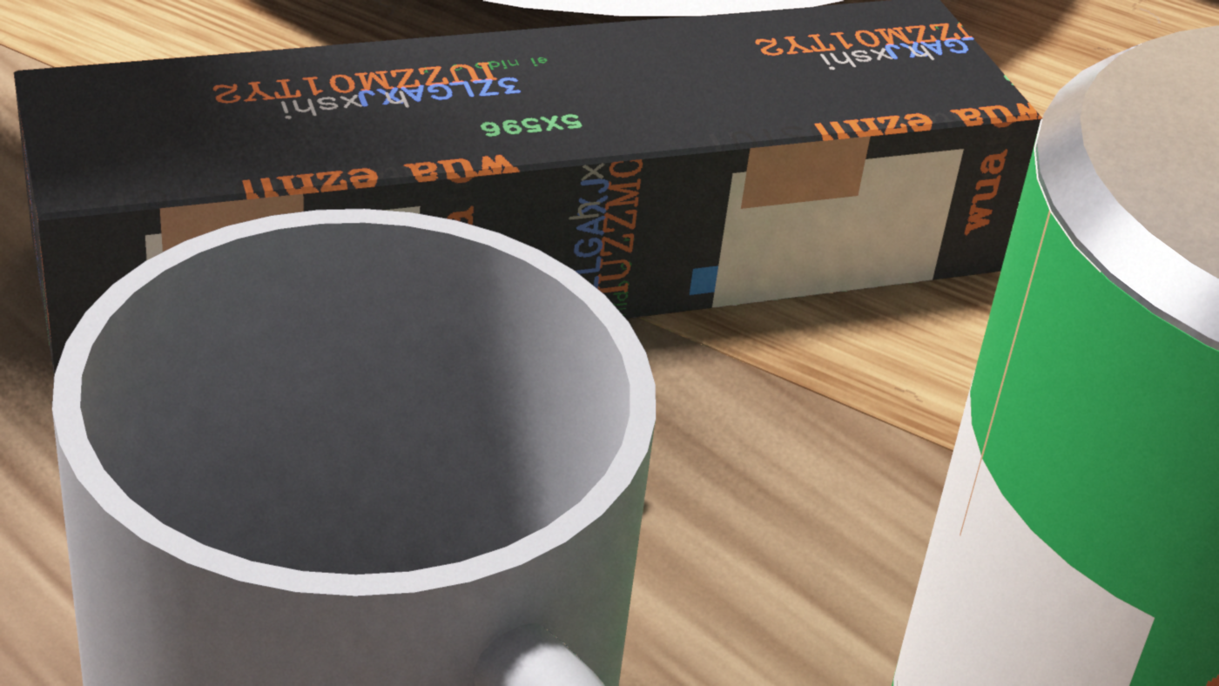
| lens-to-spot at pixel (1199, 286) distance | 8.0 in |
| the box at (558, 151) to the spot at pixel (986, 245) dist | 3.6 in |
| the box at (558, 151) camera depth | 13.5 in |
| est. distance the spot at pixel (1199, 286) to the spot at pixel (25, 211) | 9.7 in |
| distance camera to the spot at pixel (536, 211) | 13.6 in |
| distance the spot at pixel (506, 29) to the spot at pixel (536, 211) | 4.5 in |
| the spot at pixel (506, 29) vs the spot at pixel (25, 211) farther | the spot at pixel (506, 29) |
